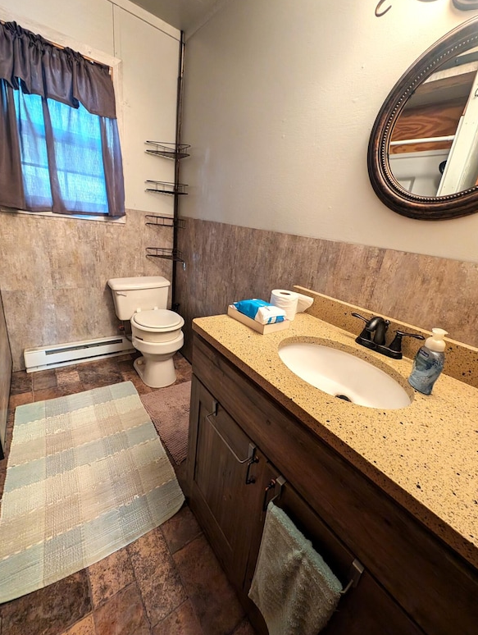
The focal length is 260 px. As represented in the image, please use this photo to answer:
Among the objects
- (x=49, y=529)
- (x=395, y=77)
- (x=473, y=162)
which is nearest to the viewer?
(x=473, y=162)

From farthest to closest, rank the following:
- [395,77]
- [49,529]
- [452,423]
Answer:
[49,529] → [395,77] → [452,423]

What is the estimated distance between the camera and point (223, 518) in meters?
0.96

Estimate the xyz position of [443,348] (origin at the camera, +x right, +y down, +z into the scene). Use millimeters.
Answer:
(514, 76, 647)

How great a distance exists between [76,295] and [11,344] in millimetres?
528

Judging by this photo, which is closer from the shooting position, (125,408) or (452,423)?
(452,423)

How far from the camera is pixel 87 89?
1661 mm

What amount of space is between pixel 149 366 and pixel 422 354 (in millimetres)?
1733

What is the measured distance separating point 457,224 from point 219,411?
945 mm

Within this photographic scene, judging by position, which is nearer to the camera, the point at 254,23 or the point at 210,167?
the point at 254,23

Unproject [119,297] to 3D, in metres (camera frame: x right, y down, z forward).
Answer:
(-0.88, -0.15, 1.98)

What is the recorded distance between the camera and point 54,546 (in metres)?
1.07

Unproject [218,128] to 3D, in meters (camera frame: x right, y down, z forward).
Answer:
(-0.12, -1.19, 1.63)

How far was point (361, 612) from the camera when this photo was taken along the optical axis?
51 centimetres

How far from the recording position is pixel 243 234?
1527 mm

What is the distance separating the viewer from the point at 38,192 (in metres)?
1.71

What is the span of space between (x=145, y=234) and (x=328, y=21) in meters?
1.68

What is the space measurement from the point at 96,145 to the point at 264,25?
1.25 m

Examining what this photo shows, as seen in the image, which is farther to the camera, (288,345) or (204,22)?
(204,22)

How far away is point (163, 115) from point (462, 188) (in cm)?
207

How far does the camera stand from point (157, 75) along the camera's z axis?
1869 millimetres

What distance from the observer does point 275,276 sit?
1.36 metres

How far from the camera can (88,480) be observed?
1309 millimetres
